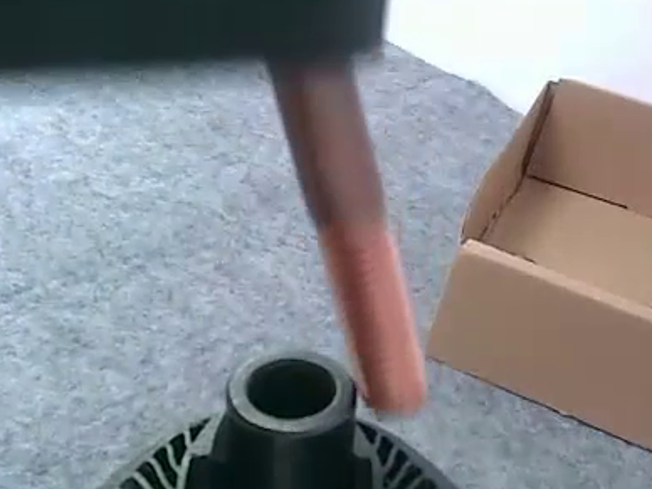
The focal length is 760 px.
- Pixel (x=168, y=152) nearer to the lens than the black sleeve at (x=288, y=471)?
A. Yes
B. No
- B
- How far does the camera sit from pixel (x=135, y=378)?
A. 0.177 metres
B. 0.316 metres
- B
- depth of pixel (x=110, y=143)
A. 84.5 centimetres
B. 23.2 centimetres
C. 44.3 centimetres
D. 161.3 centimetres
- C
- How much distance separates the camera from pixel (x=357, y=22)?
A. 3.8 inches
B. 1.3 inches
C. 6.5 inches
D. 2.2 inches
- A
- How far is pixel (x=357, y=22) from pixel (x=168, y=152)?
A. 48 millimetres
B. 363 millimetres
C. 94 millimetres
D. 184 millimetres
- B
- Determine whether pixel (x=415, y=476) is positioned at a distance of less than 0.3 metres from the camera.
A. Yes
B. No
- A
